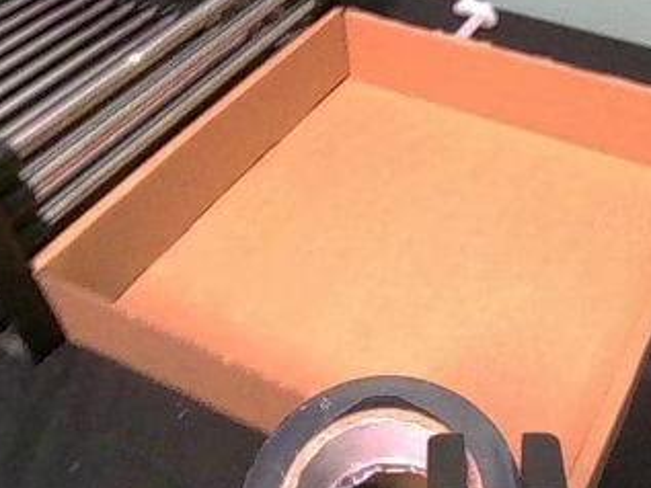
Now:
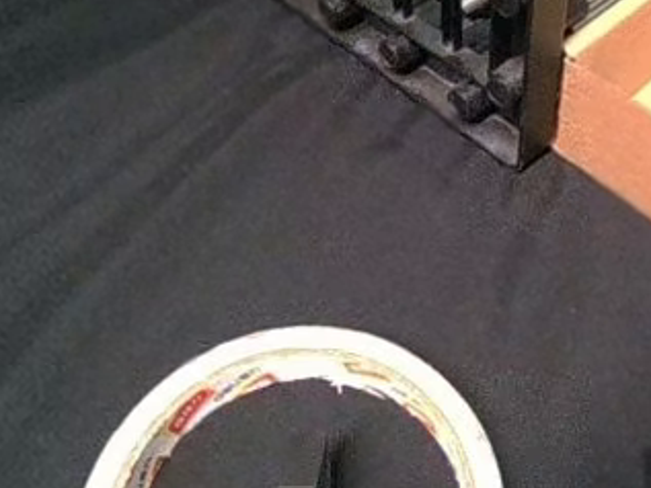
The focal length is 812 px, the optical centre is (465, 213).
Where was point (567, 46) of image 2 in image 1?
[34, 262]
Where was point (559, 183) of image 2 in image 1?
[71, 365]
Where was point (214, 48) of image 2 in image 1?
out of view
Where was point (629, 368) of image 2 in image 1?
out of view
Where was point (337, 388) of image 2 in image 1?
out of view
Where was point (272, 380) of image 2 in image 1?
out of view
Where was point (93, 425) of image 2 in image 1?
out of view
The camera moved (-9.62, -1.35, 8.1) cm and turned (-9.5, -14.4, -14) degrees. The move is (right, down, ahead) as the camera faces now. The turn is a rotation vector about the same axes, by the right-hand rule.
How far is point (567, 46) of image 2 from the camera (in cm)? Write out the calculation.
In image 1: (34, 262)
Lens distortion: small
With the camera's turn undone = (34, 262) rotated by (9.5, 14.4, 14) degrees = (281, 55)
Shift in x = 281 - 567 = -286 px
Pixels from centre = 281 - 465 = -184 px
Depth = (focal length * move right - pixels from centre * move ahead) / shift = (812 * (-9.62) - (-184) * 8.1) / (-286) = (-7811.44 - (-1490.4)) / (-286) = -6321.04 / (-286) = 22.1 cm
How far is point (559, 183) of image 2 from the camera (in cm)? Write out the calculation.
In image 1: (71, 365)
Lens distortion: small
With the camera's turn undone = (71, 365) rotated by (9.5, 14.4, 14) degrees = (294, 156)
Shift in x = 294 - 559 = -265 px
Pixels from centre = 294 - 465 = -171 px
Depth = (focal length * move right - pixels from centre * move ahead) / shift = (812 * (-9.62) - (-171) * 8.1) / (-265) = (-7811.44 - (-1385.1)) / (-265) = -6426.34 / (-265) = 24.3 cm
